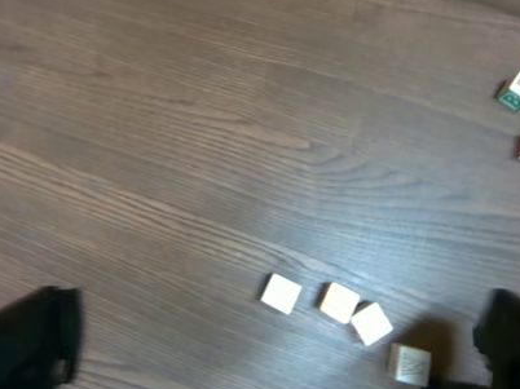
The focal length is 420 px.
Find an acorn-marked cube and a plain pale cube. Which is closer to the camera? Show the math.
Acorn-marked cube: pixel (519, 92), depth: about 47.1 cm
Plain pale cube: pixel (281, 294), depth: about 40.8 cm
Comparison: 40.8 < 47.1
Closer: plain pale cube
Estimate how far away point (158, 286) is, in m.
0.438
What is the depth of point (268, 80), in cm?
50.3
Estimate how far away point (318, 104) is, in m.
0.496
